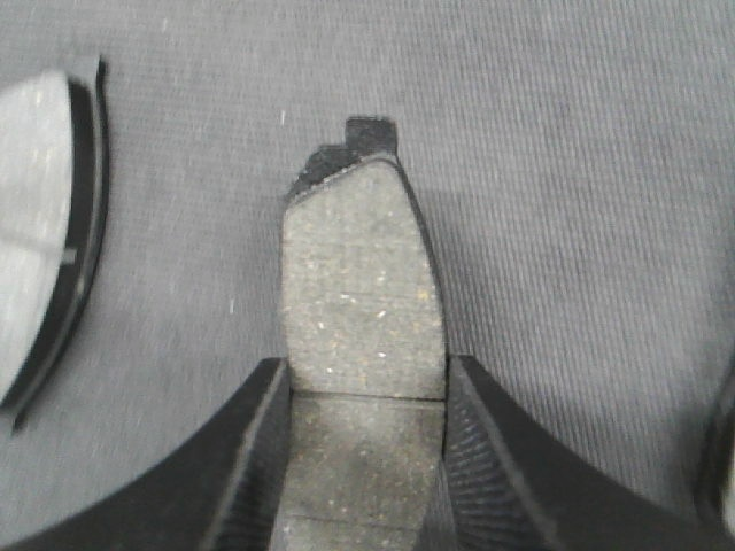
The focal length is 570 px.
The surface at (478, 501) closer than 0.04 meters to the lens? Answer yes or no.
No
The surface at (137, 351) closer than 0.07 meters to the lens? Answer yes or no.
No
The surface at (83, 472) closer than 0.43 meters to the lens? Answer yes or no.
Yes
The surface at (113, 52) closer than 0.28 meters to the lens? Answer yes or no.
Yes
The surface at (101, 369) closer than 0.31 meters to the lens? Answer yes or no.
Yes
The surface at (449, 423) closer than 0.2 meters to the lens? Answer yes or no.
Yes
